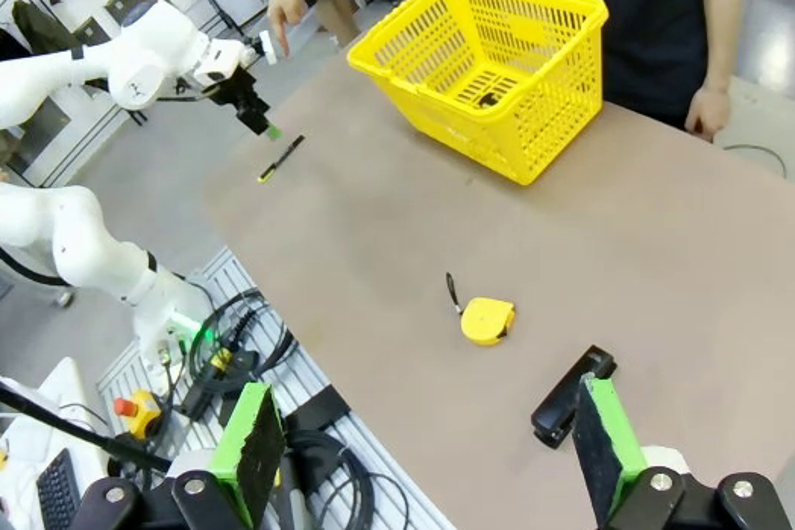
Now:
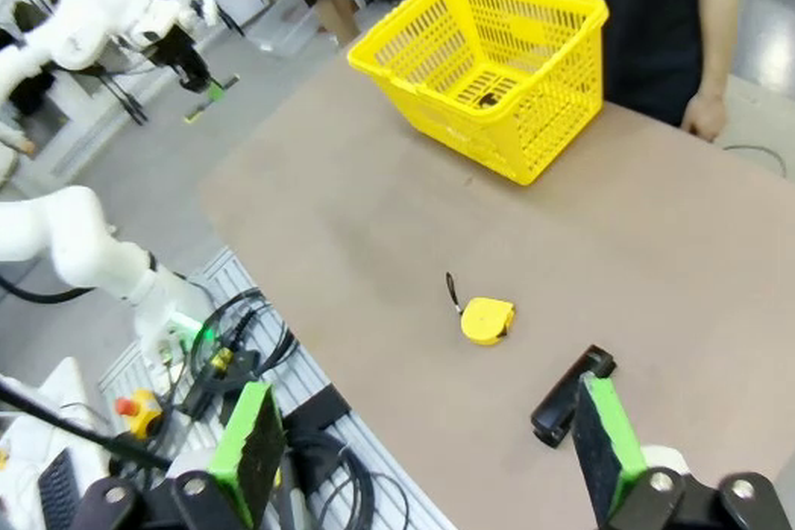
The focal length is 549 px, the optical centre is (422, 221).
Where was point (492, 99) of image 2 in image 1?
[492, 99]
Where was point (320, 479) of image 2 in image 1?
[320, 479]
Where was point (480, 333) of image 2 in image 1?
[480, 333]
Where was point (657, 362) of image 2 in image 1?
[658, 362]
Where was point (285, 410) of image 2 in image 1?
[285, 411]
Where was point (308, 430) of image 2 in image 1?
[308, 431]
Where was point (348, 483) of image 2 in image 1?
[347, 484]
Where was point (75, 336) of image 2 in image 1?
[73, 336]
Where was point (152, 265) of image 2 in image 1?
[151, 264]
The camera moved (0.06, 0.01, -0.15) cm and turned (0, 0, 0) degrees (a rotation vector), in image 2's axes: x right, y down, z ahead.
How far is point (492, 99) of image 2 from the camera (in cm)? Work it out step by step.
Match in image 1: (492, 99)
Lens distortion: small
Without the rotation = (492, 99) rotated by (0, 0, 0) degrees = (492, 99)
Disparity in x = 492 − 492 = 0 px, too small to triangulate
Estimated depth ≈ 92.7 cm
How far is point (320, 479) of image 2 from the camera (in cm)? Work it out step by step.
Match in image 1: (320, 479)
Lens distortion: too large to triangulate
Estimated depth ≈ 79.1 cm
